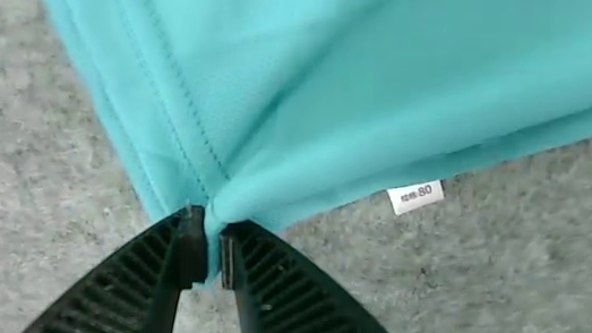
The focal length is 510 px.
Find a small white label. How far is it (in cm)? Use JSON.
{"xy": [414, 196], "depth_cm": 14.2}
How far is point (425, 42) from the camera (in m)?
0.121
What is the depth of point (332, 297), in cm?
9.5
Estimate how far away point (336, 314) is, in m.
0.091
